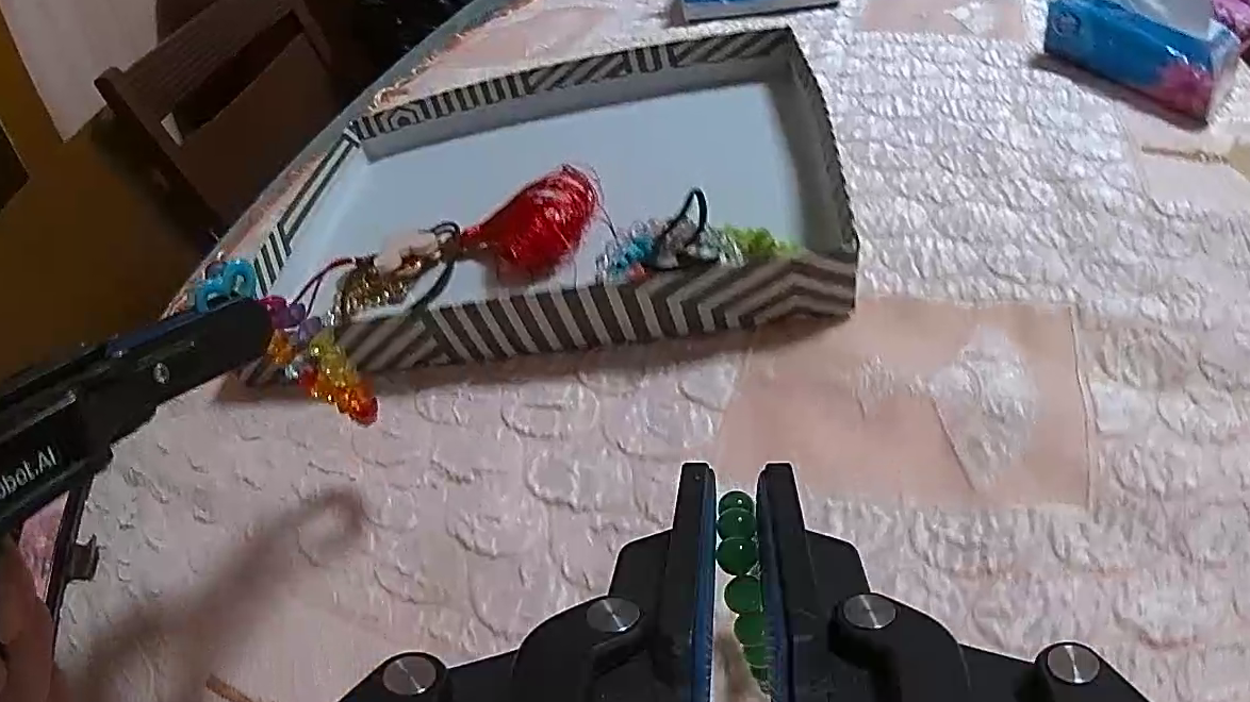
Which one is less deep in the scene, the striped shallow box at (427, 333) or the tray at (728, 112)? the striped shallow box
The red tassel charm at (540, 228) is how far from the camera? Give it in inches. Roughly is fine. Somewhere near 12 in.
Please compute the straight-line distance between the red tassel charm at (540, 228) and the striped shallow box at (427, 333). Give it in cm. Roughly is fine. About 8 cm.
